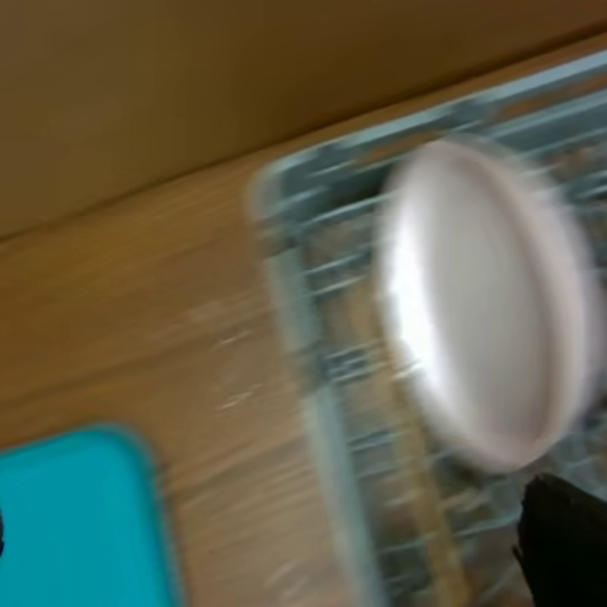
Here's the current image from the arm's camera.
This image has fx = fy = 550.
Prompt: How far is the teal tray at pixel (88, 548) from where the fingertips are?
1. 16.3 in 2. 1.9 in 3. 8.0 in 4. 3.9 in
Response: 1. 16.3 in

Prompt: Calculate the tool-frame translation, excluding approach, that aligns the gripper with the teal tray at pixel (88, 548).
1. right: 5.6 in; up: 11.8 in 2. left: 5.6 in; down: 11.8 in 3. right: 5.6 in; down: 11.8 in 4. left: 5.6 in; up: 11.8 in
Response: 2. left: 5.6 in; down: 11.8 in

